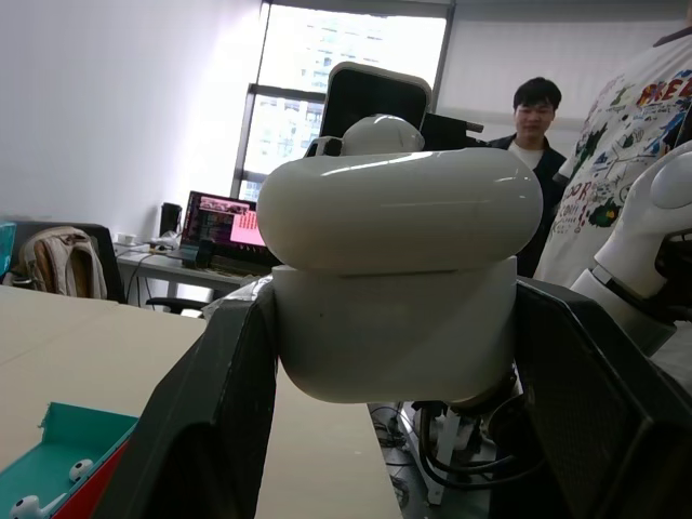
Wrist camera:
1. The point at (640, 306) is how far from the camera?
25.4 cm.
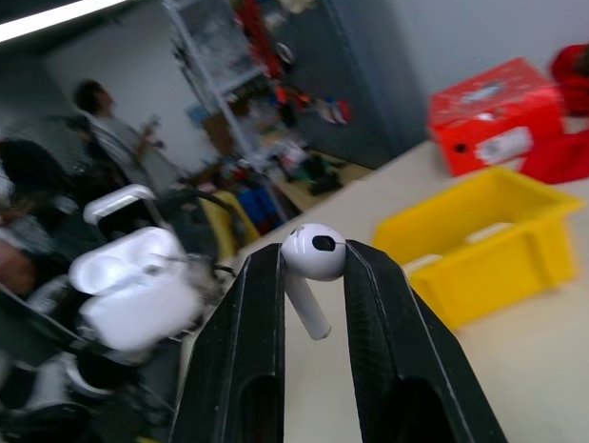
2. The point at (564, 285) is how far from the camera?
33.2 cm.
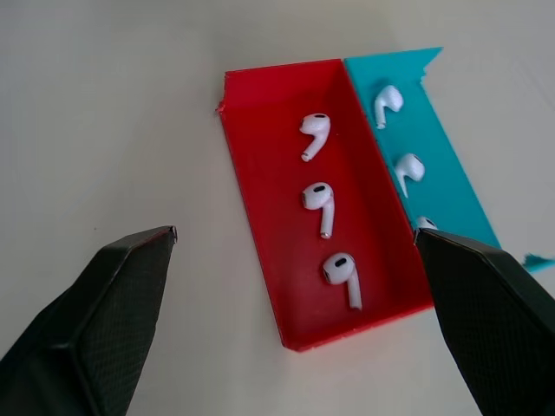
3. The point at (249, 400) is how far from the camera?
16.3 cm.
